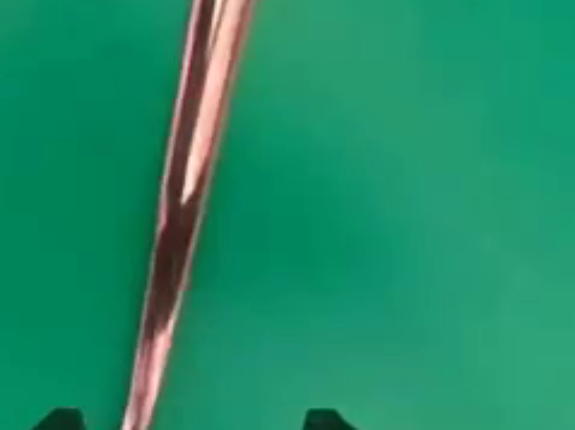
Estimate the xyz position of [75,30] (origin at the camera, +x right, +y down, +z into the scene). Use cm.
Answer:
(-3.5, -3.1, 12.8)

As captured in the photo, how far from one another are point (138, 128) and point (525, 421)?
0.10 metres

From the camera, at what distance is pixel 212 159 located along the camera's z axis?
13.8cm

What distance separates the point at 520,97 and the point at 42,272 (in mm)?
90

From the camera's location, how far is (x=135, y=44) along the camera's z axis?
13.1 centimetres

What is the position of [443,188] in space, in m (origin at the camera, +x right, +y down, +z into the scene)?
(0.027, -0.004, 0.151)

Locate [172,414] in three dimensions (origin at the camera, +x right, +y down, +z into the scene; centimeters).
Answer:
(-2.2, 3.8, 14.5)

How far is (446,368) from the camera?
6.23 inches

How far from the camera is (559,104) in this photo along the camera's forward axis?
15.4 centimetres

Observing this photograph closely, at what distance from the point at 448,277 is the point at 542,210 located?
0.02m

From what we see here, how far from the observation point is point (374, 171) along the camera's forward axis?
0.481 feet

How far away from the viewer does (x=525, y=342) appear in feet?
0.53

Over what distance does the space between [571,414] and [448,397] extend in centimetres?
2.7

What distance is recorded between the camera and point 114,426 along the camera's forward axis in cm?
14.3

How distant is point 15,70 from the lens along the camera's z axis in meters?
0.13

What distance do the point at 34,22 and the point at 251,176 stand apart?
4.5cm

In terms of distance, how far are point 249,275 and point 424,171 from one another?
0.04 metres

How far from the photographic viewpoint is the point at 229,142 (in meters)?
0.14
